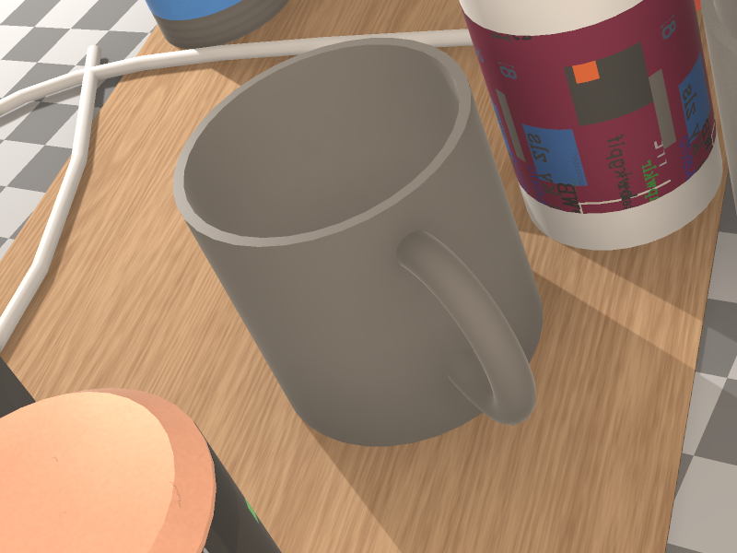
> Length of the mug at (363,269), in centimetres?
11.1 centimetres
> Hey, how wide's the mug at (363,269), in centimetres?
7.6 centimetres
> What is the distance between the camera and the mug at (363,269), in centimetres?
29.4 centimetres
